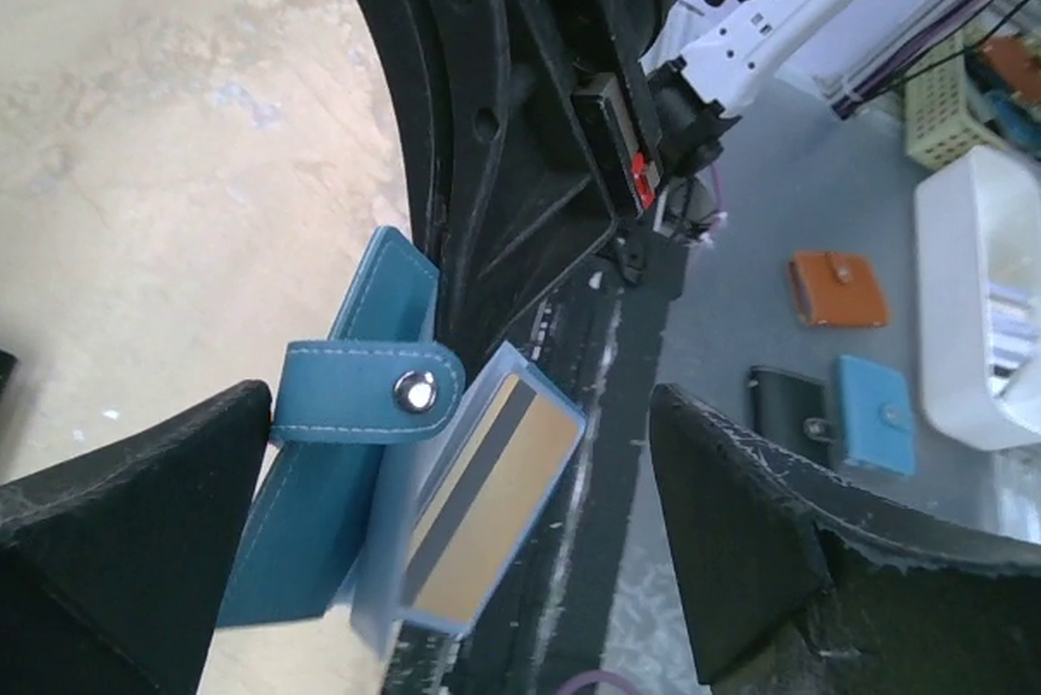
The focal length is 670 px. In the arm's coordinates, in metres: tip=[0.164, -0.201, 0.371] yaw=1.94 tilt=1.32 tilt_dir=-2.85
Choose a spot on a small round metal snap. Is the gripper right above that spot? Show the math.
Small round metal snap: at (409, 388)
Spot straight below the gripper: (461, 399)
Error right in the picture ≈ -0.012 m
Error up in the picture ≈ 0.000 m
Picture right, in the arm's axes = (cos(yaw), sin(yaw)) = (cos(1.94), sin(1.94)) = (-0.361, 0.933)
Picture up, in the arm's axes = (-sin(yaw), cos(yaw)) = (-0.933, -0.361)
Move = error right · picture right + error up · picture up = -0.012 · (-0.361, 0.933) + 0.000 · (-0.933, -0.361) = (0.004, -0.011) m
Goal = tip + move = (0.164, -0.201) + (0.004, -0.011) = (0.168, -0.212) m
Distance to move = √(0.004² + (-0.011)²) = 0.012 m
Lined up (within 0.02 m)? 0.012 < 0.02, so yes
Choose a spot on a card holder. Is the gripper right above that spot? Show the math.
Card holder: at (307, 540)
Spot straight below the gripper: (461, 399)
Error right in the picture ≈ -0.026 m
Error up in the picture ≈ -0.024 m
Picture right, in the arm's axes = (cos(yaw), sin(yaw)) = (cos(1.94), sin(1.94)) = (-0.361, 0.933)
Picture up, in the arm's axes = (-sin(yaw), cos(yaw)) = (-0.933, -0.361)
Move = error right · picture right + error up · picture up = -0.026 · (-0.361, 0.933) + (-0.024) · (-0.933, -0.361) = (0.032, -0.016) m
Goal = tip + move = (0.164, -0.201) + (0.032, -0.016) = (0.196, -0.217) m
Distance to move = √(0.032² + (-0.016)²) = 0.036 m
Lined up (within 0.02 m)? 0.036 ≥ 0.02, so no
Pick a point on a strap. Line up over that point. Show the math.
Strap: at (354, 392)
Spot straight below the gripper: (461, 399)
Error right in the picture ≈ -0.022 m
Error up in the picture ≈ 0.000 m
Picture right, in the arm's axes = (cos(yaw), sin(yaw)) = (cos(1.94), sin(1.94)) = (-0.361, 0.933)
Picture up, in the arm's axes = (-sin(yaw), cos(yaw)) = (-0.933, -0.361)
Move = error right · picture right + error up · picture up = -0.022 · (-0.361, 0.933) + 0.000 · (-0.933, -0.361) = (0.008, -0.021) m
Goal = tip + move = (0.164, -0.201) + (0.008, -0.021) = (0.172, -0.222) m
Distance to move = √(0.008² + (-0.021)²) = 0.022 m
Already lined up (within 0.02 m)? 0.022 ≥ 0.02, so no
